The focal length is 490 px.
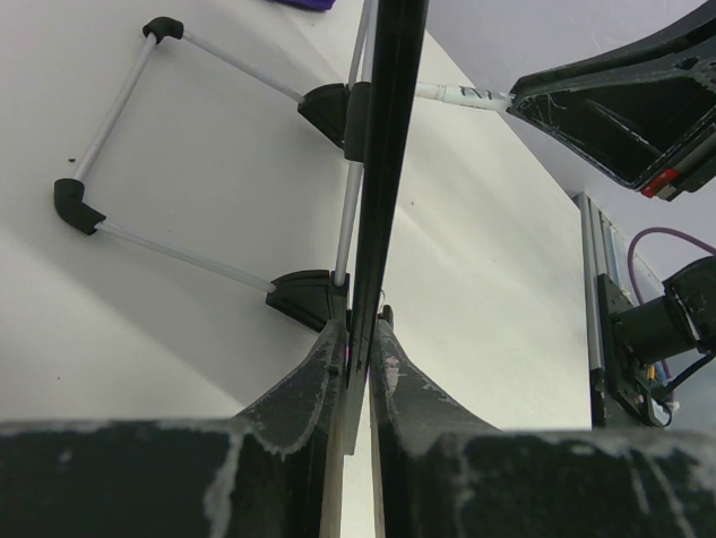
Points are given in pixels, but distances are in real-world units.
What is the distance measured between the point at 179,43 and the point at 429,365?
0.256m

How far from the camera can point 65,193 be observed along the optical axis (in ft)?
0.664

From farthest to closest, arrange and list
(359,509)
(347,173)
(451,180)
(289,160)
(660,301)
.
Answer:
(660,301), (451,180), (347,173), (289,160), (359,509)

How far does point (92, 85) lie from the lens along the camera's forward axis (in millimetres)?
244

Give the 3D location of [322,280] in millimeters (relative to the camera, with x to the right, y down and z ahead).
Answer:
(-18, 6, 254)

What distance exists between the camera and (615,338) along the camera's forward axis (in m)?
0.516

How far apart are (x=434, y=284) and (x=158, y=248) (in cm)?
20.5

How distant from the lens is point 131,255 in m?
0.215

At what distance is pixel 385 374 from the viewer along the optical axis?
0.323 feet

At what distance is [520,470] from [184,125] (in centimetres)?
28.0

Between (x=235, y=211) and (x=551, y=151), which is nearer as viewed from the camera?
(x=235, y=211)

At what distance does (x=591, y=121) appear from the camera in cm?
25.5

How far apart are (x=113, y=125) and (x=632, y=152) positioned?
0.267 m

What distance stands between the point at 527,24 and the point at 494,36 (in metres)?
0.045

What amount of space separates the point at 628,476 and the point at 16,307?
201 mm

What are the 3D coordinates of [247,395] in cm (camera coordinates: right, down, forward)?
(-5.0, 5.7, 21.9)

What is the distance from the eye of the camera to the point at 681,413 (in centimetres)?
58.0

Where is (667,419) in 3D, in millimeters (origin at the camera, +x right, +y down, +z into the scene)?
(334, 162, 518)

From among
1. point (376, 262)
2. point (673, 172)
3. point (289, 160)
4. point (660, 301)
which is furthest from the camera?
point (660, 301)

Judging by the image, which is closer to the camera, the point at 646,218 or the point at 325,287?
the point at 325,287

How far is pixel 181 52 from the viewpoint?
301 millimetres

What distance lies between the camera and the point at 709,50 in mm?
222

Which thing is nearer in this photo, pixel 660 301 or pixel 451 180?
pixel 451 180
